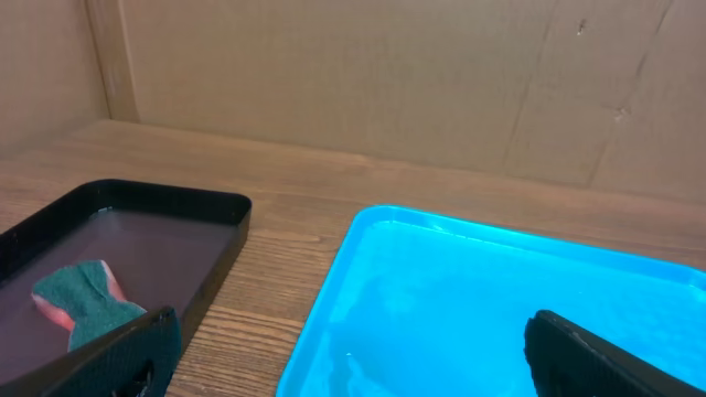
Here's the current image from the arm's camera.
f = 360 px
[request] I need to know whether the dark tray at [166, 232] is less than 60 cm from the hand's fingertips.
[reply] yes
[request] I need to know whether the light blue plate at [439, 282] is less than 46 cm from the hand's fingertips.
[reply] yes
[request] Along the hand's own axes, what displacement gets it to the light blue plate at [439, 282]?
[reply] right: 8.5 cm, down: 15.9 cm and forward: 21.3 cm
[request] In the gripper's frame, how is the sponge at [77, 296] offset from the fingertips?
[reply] left: 20.4 cm, down: 10.7 cm and forward: 13.2 cm
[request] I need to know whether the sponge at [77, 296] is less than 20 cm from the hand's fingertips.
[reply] no
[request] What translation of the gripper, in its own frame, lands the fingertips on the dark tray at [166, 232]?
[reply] left: 20.1 cm, down: 12.6 cm and forward: 25.5 cm
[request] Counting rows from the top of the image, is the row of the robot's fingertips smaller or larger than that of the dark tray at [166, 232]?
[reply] larger
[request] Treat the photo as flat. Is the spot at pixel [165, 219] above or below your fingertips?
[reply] above
